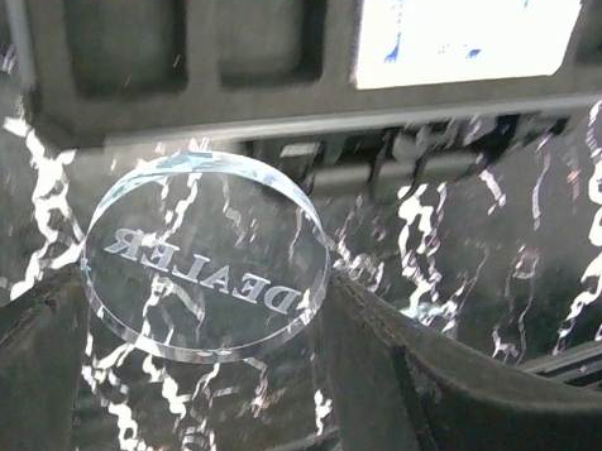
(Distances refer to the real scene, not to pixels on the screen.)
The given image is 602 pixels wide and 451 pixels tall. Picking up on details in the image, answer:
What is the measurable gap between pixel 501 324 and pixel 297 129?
27.0 cm

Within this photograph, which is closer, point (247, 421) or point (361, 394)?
point (361, 394)

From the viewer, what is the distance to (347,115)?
0.22m

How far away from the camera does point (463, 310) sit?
395 mm

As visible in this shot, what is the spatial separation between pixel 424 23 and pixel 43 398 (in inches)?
7.03

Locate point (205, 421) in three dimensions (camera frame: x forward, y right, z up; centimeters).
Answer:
(35.9, -6.4, -13.0)

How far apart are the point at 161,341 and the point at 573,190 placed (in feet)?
1.02

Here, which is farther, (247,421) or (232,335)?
(247,421)

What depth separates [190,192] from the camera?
0.457 ft

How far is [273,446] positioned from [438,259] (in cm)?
17.7

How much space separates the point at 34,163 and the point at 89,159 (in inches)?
0.96

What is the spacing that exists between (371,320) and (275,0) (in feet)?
0.48

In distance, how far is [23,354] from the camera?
8.8cm

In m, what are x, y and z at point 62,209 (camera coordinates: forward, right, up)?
(0.249, -0.114, 0.008)

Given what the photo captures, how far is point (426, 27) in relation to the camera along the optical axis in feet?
0.68

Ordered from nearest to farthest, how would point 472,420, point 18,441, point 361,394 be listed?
1. point 472,420
2. point 18,441
3. point 361,394

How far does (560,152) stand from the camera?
1.158ft

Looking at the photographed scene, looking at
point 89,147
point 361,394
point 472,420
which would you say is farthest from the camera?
point 89,147

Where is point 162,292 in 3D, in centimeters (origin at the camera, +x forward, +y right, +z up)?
(14.5, -3.8, -1.8)

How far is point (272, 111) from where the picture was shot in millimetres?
208

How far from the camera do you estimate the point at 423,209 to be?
1.097ft

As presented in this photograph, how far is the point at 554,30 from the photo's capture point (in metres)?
0.23

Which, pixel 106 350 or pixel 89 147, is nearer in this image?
pixel 89 147
